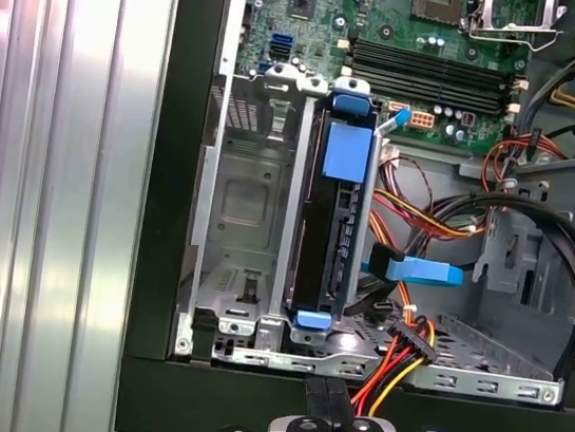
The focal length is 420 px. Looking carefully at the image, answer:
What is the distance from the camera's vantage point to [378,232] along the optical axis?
11.28 inches

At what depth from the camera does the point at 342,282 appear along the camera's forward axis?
0.688ft

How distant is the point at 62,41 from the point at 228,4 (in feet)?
0.75

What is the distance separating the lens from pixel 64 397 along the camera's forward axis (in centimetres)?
35.1

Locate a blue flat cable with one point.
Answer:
(424, 271)

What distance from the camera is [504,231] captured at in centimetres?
30.8

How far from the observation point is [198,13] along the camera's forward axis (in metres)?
0.18

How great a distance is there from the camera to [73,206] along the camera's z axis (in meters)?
0.35

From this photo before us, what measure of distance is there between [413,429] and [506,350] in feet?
0.35

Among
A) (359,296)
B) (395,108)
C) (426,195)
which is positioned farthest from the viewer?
(426,195)

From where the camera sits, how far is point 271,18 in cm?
33.4

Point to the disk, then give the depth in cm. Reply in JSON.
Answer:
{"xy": [329, 229], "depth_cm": 20.6}

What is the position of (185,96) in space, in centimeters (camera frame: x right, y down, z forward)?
(-4.3, -5.0, 18.0)

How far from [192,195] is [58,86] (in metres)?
0.24

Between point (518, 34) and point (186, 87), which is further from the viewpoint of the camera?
point (518, 34)

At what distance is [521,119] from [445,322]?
7.16 inches

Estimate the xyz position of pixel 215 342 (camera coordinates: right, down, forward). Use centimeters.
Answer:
(-3.3, 5.9, 19.3)

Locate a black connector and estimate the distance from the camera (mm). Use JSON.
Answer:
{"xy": [414, 344], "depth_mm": 188}

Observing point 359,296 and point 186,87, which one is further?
point 359,296

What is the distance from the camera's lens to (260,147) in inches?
13.79
